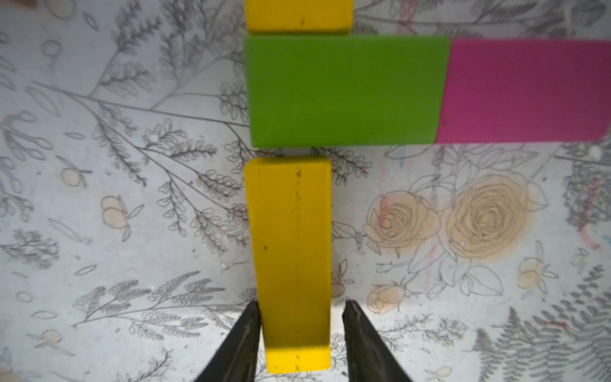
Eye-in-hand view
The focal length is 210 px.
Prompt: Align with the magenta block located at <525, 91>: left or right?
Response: right

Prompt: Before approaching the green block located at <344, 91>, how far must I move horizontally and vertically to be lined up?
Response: right 0.012 m / up 0.084 m

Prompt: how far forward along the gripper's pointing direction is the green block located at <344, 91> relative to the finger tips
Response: around 0.008 m

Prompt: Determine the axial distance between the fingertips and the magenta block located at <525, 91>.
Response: around 0.013 m

